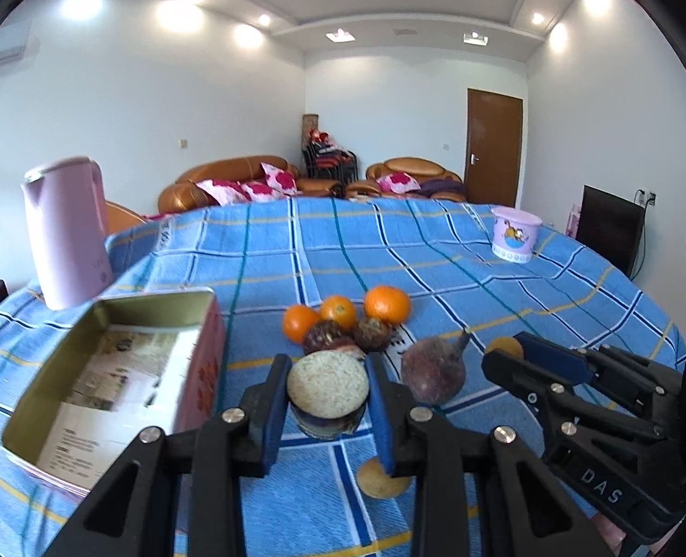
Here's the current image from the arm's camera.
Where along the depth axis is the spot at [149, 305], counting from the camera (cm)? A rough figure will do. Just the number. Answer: 23
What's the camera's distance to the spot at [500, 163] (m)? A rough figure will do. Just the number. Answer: 3.53
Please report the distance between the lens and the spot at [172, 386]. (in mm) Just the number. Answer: 182
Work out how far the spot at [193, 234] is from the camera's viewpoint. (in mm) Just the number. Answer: 413
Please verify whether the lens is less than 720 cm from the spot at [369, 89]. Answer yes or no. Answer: Yes
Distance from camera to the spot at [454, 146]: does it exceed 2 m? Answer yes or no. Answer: Yes
